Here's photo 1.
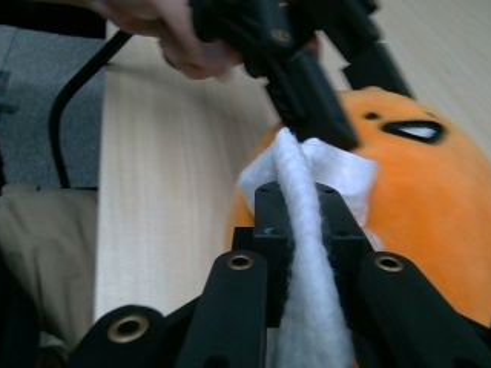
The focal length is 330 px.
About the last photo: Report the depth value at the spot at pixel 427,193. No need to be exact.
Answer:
roughly 0.11 m
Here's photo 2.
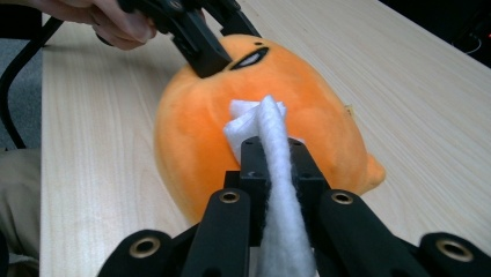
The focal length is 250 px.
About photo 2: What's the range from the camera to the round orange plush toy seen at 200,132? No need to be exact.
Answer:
roughly 0.11 m
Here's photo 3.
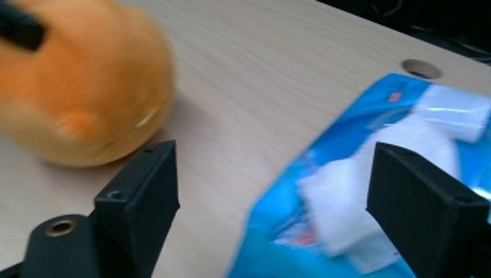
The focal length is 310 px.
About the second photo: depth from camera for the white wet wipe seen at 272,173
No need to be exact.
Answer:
roughly 0.08 m
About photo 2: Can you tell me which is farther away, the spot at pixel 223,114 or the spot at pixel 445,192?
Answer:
the spot at pixel 445,192
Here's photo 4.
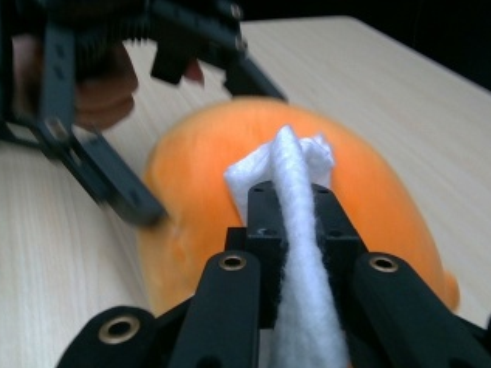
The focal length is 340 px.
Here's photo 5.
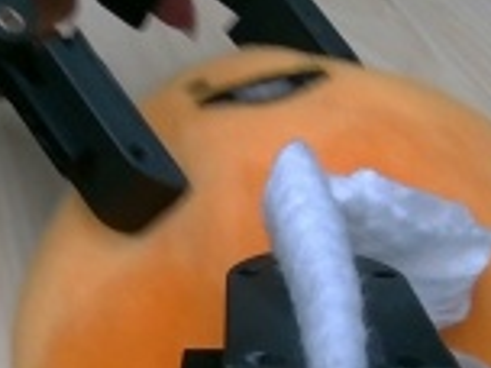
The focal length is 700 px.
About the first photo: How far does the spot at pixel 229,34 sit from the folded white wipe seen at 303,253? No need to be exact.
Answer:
roughly 0.08 m
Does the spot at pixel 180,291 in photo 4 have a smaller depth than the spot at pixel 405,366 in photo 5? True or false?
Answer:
false
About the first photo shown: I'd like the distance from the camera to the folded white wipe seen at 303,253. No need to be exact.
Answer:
roughly 0.08 m
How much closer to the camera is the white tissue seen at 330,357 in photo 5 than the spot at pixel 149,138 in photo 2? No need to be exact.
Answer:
0.13 m
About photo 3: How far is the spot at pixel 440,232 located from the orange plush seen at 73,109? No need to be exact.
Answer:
roughly 0.19 m
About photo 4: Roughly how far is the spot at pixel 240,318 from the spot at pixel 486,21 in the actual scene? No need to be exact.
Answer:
roughly 1.73 m
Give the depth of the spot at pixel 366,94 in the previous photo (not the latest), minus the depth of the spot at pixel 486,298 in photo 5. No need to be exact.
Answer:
0.31 m
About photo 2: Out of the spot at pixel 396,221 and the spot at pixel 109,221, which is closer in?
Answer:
the spot at pixel 109,221
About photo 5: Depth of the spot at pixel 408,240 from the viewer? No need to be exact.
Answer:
roughly 0.11 m
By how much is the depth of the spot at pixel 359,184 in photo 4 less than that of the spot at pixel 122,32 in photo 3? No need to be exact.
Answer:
0.08 m
